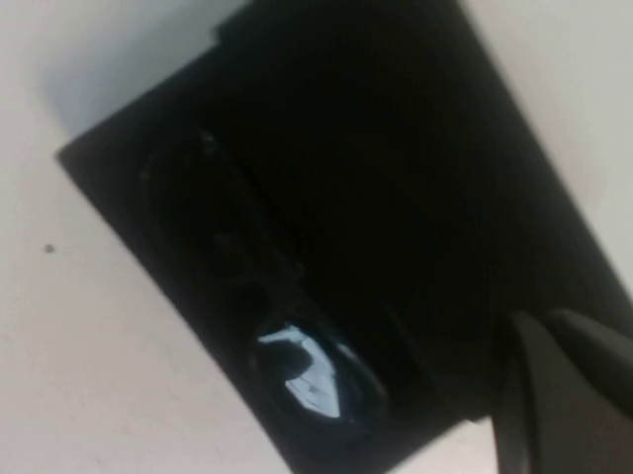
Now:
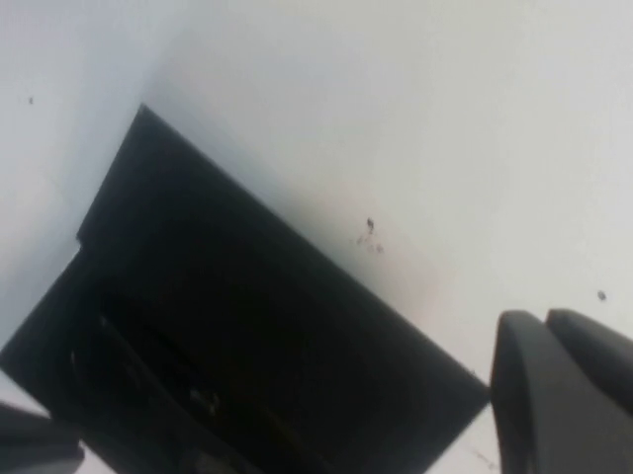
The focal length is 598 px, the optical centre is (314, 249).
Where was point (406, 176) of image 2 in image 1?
[579, 80]
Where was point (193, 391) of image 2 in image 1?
[303, 261]
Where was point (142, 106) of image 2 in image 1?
out of view
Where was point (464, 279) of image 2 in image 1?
[595, 213]
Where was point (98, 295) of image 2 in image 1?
[211, 113]
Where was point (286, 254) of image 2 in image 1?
[484, 133]
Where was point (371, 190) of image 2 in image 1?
[536, 83]
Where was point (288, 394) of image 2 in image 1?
[420, 292]
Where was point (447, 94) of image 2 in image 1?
out of view
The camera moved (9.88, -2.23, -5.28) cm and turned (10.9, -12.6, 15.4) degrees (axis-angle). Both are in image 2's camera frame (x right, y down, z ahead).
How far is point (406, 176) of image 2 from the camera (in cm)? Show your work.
Match in image 1: (579, 80)
Lens distortion: small
With the camera's turn undone = (579, 80) rotated by (-10.9, 12.6, -15.4) degrees = (690, 98)
Shift in x = 690 − 406 = 284 px
Pixels from centre = 690 − 314 = 376 px
Depth = (focal length × move right − pixels from centre × move ahead) ÷ shift = (598 × 9.88 − 376 × (-5.28)) ÷ 284 = (5908.24 − (-1985.28)) ÷ 284 = 7893.52 ÷ 284 = 27.8 cm
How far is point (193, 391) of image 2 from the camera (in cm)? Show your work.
Match in image 1: (303, 261)
Lens distortion: small
With the camera's turn undone = (303, 261) rotated by (-10.9, 12.6, -15.4) degrees = (456, 362)
Shift in x = 456 − 193 = 263 px
Pixels from centre = 456 − 314 = 142 px
Depth = (focal length × move right − pixels from centre × move ahead) ÷ shift = (598 × 9.88 − 142 × (-5.28)) ÷ 263 = (5908.24 − (-749.76)) ÷ 263 = 6658 ÷ 263 = 25.3 cm
